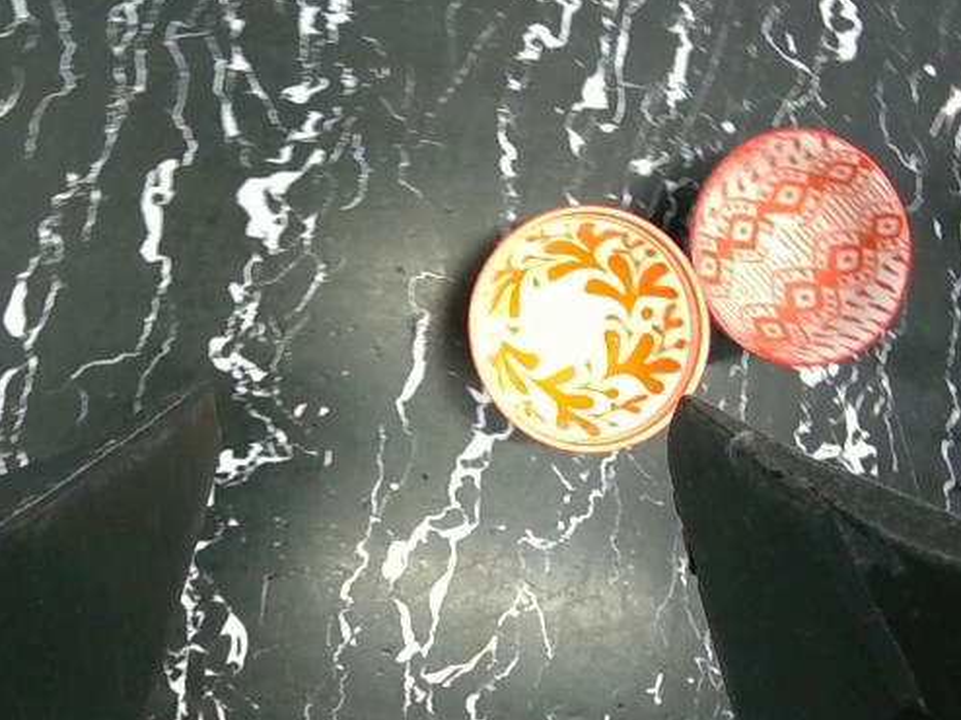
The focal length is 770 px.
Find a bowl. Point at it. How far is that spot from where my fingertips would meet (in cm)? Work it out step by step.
Where the fingertips would meet: at (439, 404), depth ≈ 14.9 cm
Bowl: at (586, 316), depth ≈ 39.6 cm
Forward = object depth - fingertip depth = 39.6 - 14.9 = 24.7 cm
Right of the fingertips ≈ 7.3 cm
Down from the fingertips ≈ -1.4 cm
Straight-line distance = √(forward² + right² + down²) = √(24.7² + 7.3² + (-1.4)²) = 25.8 cm
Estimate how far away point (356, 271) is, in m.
0.395
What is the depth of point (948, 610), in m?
0.065
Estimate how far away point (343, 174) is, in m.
0.396
